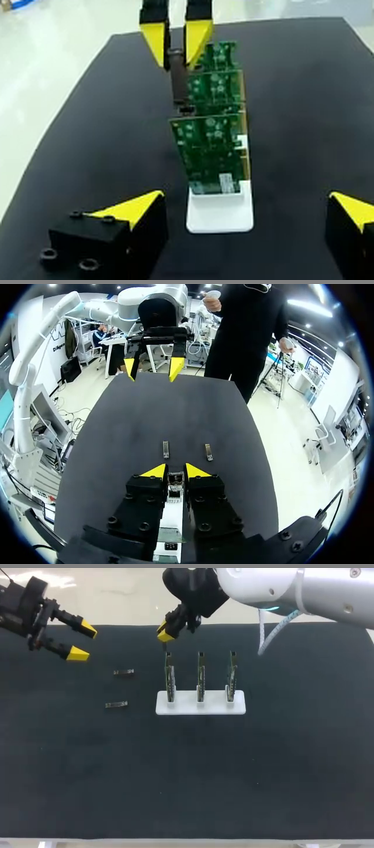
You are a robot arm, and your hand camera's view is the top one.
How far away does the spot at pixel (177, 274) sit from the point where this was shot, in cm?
32.0 centimetres or so.
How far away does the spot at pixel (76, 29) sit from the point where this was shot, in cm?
328.3 centimetres or so.
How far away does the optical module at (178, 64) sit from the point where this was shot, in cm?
22.8 centimetres or so.
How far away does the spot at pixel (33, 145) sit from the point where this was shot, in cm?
184.7 centimetres or so.
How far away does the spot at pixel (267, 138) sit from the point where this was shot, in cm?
44.9 centimetres or so.
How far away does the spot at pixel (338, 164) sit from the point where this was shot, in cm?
38.2 centimetres or so.
